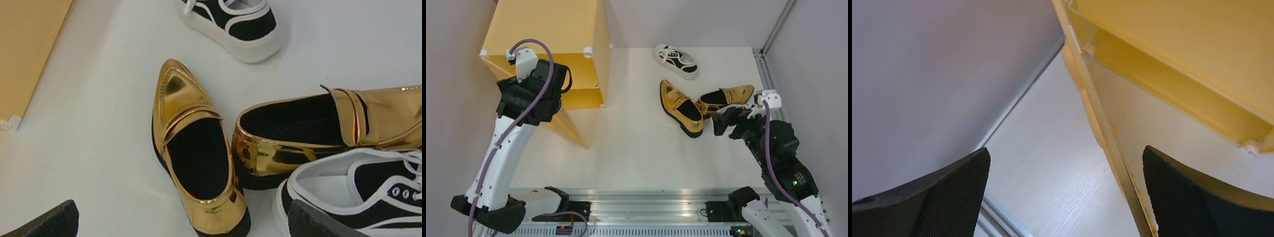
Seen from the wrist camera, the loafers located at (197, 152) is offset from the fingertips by 16 mm to the right.
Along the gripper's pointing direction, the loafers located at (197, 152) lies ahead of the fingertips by 194 mm.
